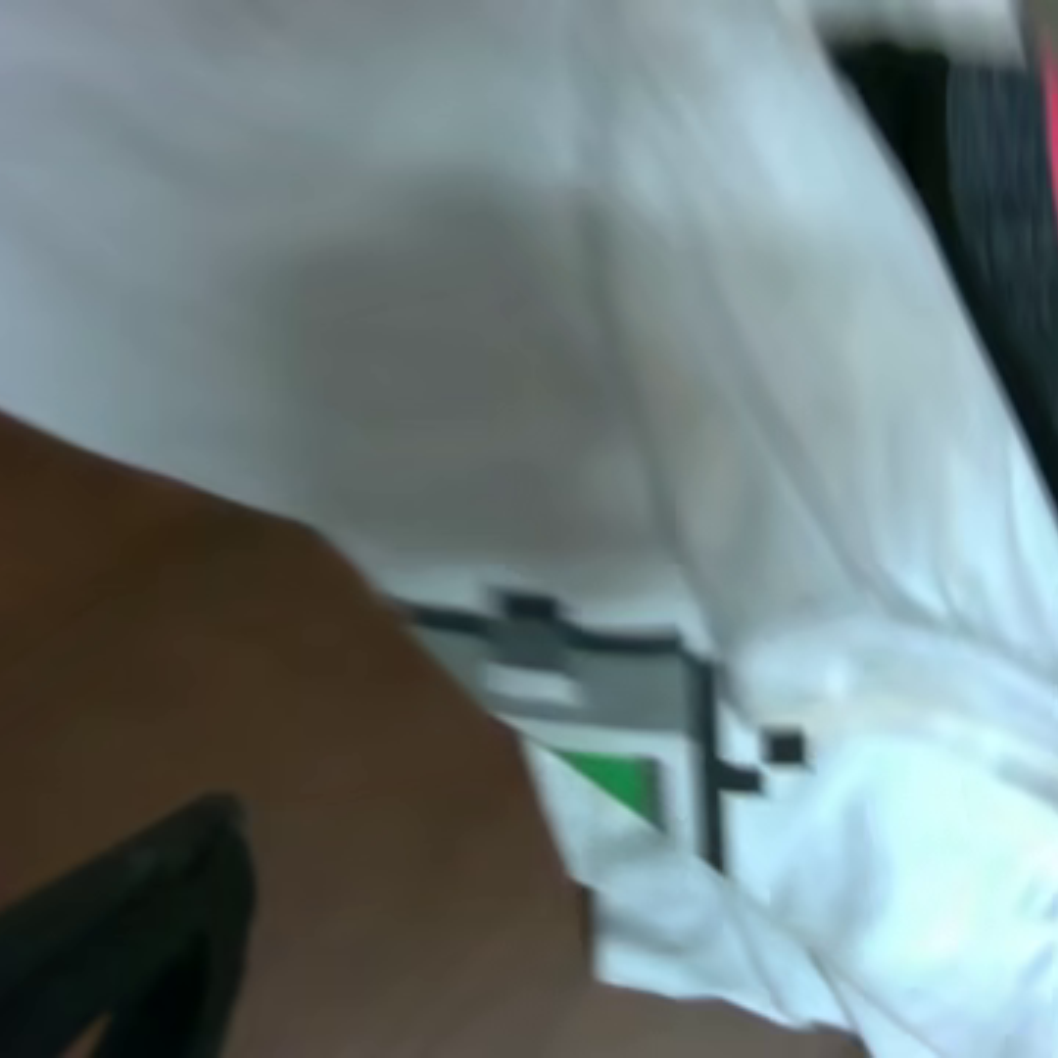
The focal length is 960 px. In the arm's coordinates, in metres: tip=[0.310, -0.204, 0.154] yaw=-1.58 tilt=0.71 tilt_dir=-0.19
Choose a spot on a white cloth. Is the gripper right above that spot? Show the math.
White cloth: at (462, 268)
Spot straight below the gripper: (576, 823)
Gap right in the image: about -0.035 m
Gap up in the image: about 0.134 m
Image right, in the arm's axes = (cos(yaw), sin(yaw)) = (cos(-1.58), sin(-1.58)) = (-0.009, -1.000)
Image up, in the arm's axes = (-sin(yaw), cos(yaw)) = (1.000, -0.009)
Move = gap right * image right + gap up * image up = -0.035 * (-0.009, -1.000) + 0.134 * (1.000, -0.009) = (0.134, 0.034) m
Target = tip + move = (0.310, -0.204) + (0.134, 0.034) = (0.444, -0.170) m
Distance to move = sqrt(0.134^2 + 0.034^2) = 0.138 m
Lined up (within 0.02 m)? 0.138 >= 0.02, so no
